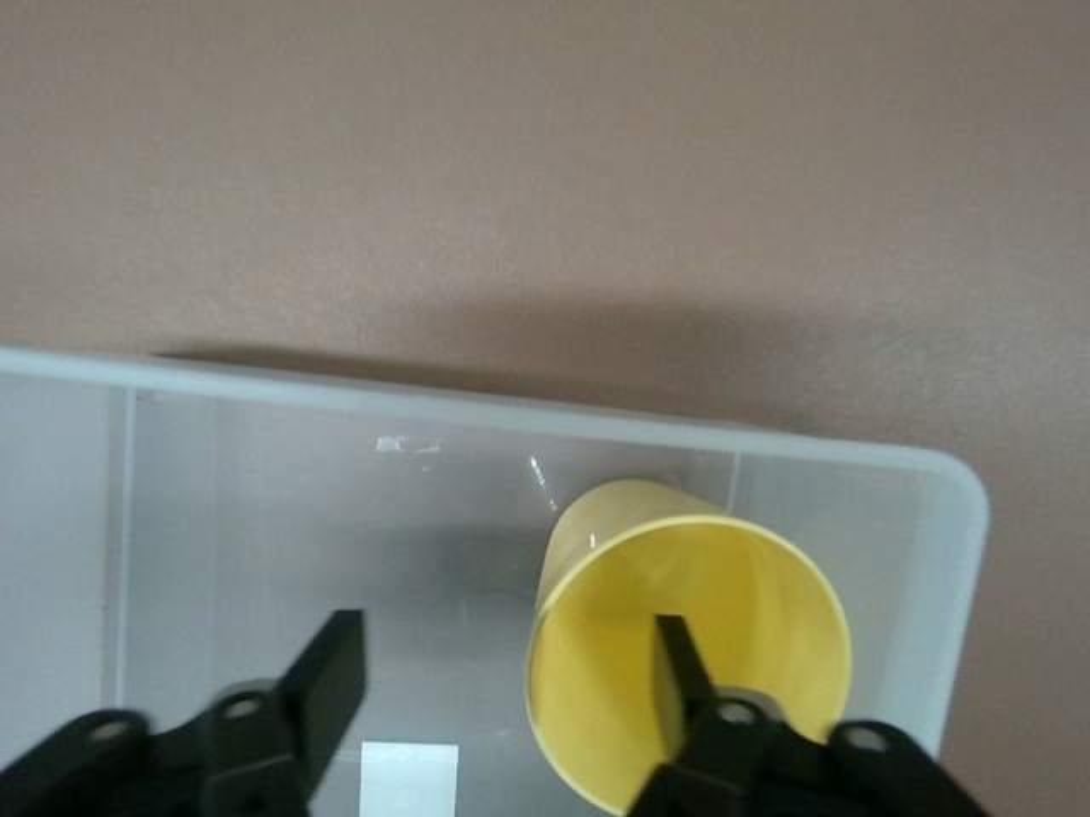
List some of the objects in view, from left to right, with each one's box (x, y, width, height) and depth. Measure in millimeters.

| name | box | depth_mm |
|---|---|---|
| clear plastic bin | [0, 349, 988, 468] | 223 |
| yellow plastic cup | [526, 480, 326, 334] | 196 |

